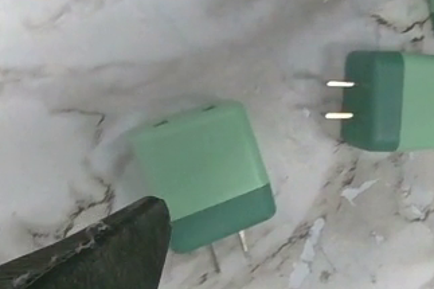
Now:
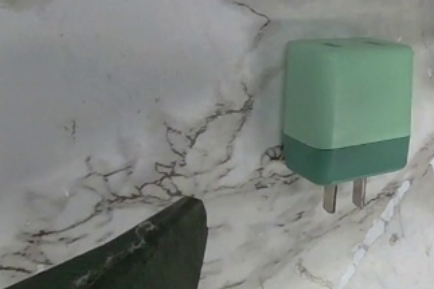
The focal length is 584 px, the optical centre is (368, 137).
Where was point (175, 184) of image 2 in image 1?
hidden
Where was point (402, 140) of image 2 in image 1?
[262, 190]
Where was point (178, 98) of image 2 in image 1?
[34, 207]
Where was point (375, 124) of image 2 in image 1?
[226, 182]
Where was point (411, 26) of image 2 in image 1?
[267, 74]
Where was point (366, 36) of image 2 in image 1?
[217, 99]
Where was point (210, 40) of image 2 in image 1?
[48, 150]
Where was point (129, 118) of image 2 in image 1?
out of view
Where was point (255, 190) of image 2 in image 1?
hidden
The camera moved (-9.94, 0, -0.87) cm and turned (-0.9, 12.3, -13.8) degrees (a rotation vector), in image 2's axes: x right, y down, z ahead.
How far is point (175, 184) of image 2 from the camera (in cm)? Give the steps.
Match in image 1: hidden, so can't triangulate
Depth: about 18.9 cm
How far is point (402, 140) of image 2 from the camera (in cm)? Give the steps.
Match in image 1: (262, 190)
Lens distortion: small
With the camera's turn undone = (262, 190) rotated by (0.9, -12.3, 13.8) degrees = (117, 140)
Shift in x = 117 - 402 = -285 px
Pixels from centre = 117 - 368 = -251 px
Depth = (focal length * move right - pixels from centre * move ahead) / shift = (584 * (-9.94) - (-251) * (-0.87)) / (-285) = (-5804.96 - 218.37) / (-285) = -6023.33 / (-285) = 21.1 cm
